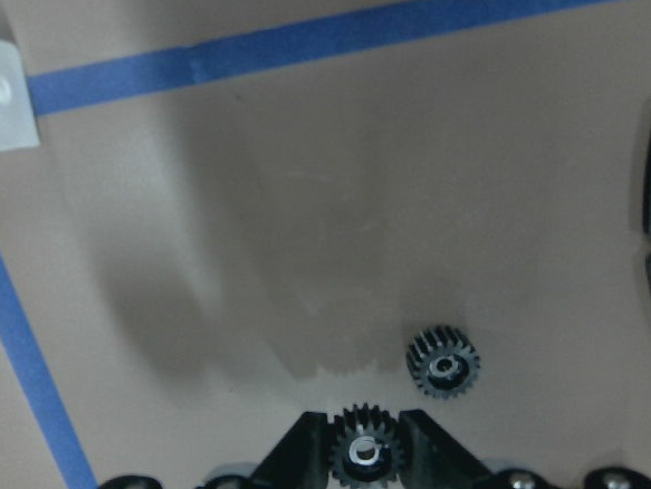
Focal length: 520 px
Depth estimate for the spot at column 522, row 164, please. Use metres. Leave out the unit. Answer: 0.155
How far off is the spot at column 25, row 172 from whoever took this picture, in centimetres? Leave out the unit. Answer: 14.1
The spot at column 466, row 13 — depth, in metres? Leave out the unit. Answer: 0.140
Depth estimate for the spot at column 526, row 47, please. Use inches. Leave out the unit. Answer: 5.7
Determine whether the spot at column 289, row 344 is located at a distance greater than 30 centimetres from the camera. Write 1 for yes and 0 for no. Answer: 0
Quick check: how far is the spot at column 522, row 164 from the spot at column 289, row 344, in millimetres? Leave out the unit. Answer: 90
